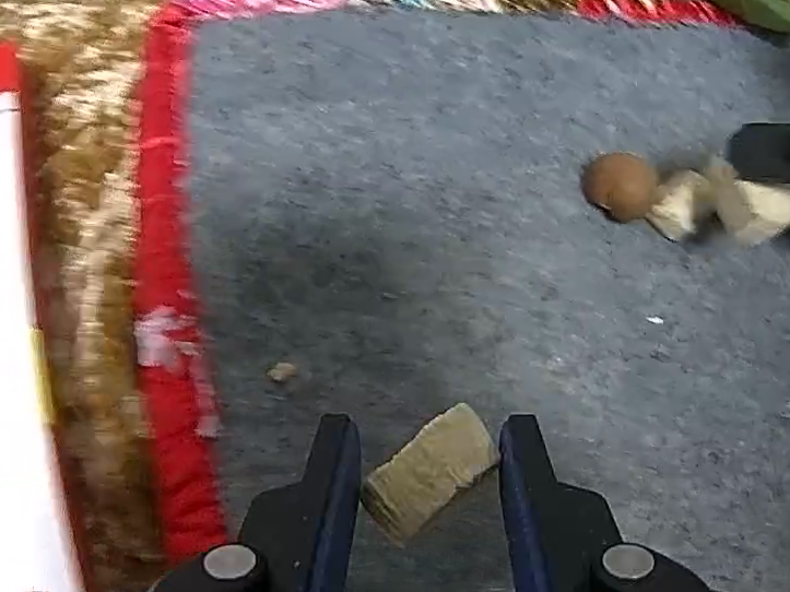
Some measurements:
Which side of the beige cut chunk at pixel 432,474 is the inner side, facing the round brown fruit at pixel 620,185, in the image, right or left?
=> right
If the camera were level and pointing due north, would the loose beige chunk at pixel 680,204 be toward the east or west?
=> east
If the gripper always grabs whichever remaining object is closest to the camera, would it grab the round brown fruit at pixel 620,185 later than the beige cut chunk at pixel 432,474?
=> yes
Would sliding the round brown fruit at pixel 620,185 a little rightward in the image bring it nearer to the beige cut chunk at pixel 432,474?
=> no
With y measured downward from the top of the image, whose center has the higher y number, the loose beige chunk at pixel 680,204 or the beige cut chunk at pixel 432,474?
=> the beige cut chunk
